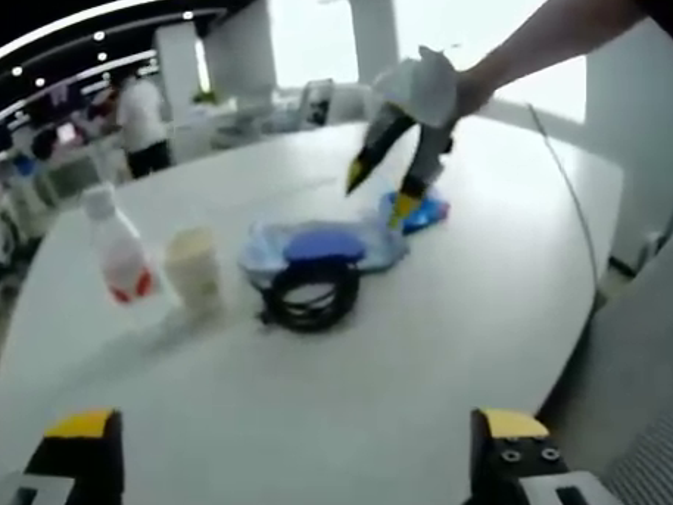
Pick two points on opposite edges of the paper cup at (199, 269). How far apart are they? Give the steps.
True span ~ 5.6 cm
Edge pixels: (167, 276), (218, 266)
Apparent span = sqrt((218 - 167)**2 + (276 - 266)**2) = 52 px
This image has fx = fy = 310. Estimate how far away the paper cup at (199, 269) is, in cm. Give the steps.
Distance = focal length * true span / apparent span = 310 * 5.6 / 52 = 33.4 cm
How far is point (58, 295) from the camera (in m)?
0.433
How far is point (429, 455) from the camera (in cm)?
19.4
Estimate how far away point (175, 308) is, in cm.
37.1
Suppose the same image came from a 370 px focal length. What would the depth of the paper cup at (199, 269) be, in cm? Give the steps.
Distance = focal length * true span / apparent span = 370 * 5.6 / 52 = 39.8 cm
